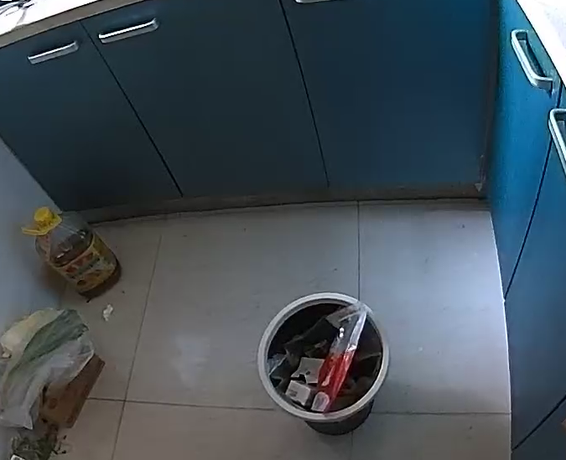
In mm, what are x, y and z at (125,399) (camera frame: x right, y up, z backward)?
(-397, -430, -1235)

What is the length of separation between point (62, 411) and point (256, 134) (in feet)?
2.758

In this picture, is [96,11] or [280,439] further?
[280,439]

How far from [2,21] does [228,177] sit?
700mm

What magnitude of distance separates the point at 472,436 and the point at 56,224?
112.8 centimetres

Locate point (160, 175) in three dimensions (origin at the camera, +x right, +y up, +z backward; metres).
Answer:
(-0.326, 0.152, -1.385)

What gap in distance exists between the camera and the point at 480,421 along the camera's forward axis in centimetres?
104.2

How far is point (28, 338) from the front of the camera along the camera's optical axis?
1145 mm

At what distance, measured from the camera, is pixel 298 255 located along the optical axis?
1.393 meters

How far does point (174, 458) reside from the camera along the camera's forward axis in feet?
3.666

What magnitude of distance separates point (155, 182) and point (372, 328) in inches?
29.73

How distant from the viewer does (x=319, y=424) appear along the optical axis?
39.74 inches

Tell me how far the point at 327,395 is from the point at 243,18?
731 millimetres

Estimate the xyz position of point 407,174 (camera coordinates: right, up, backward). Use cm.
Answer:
(32.3, 14.7, -131.2)

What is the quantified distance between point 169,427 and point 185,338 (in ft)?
0.786

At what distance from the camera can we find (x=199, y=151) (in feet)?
4.260

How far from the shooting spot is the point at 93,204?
4.945 feet

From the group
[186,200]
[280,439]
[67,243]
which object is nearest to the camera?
[280,439]

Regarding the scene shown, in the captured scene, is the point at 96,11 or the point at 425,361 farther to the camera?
the point at 425,361

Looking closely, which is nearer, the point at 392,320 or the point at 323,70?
the point at 323,70

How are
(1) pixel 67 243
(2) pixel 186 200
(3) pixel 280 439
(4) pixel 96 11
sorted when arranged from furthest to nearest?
1. (2) pixel 186 200
2. (1) pixel 67 243
3. (3) pixel 280 439
4. (4) pixel 96 11

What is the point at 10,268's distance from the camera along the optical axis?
49.18 inches

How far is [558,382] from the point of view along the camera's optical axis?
67.0 centimetres
